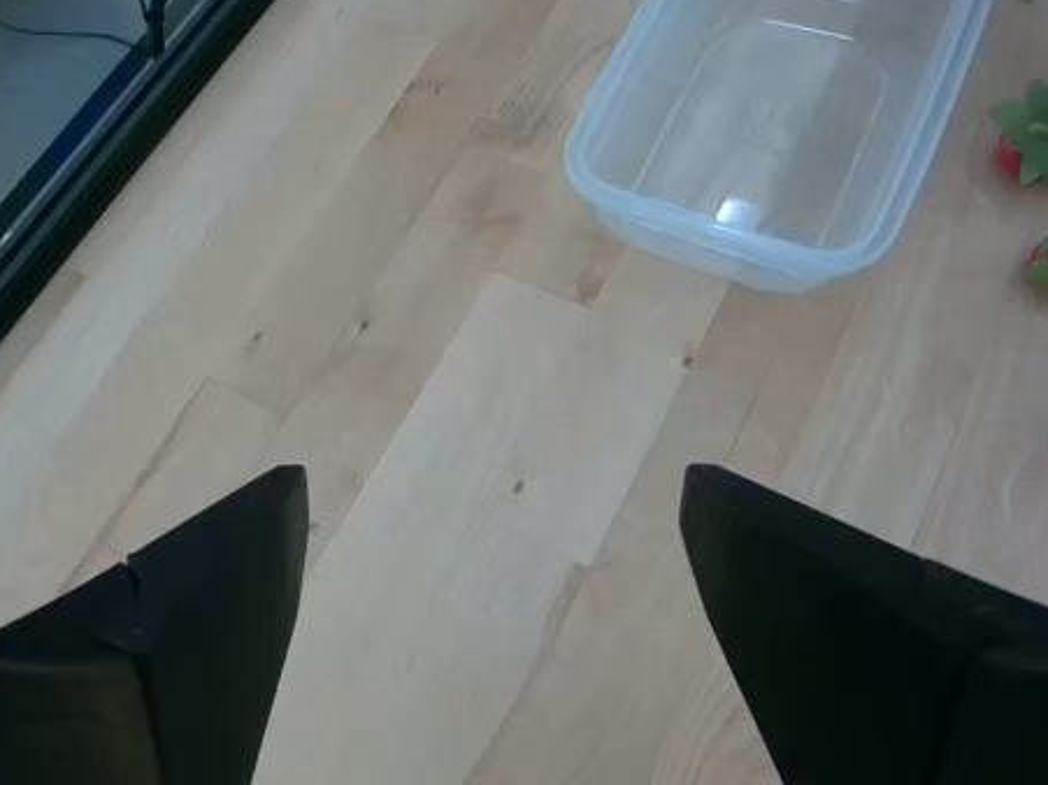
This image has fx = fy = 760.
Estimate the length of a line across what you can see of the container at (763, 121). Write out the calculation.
True size ≈ 12.5 cm
Opposite edges: (630, 23), (935, 145)
Size in the image = √((935 - 630)² + (145 - 23)²) = 328 px
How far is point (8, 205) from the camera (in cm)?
160.1
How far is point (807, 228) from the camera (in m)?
0.315
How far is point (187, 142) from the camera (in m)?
0.404
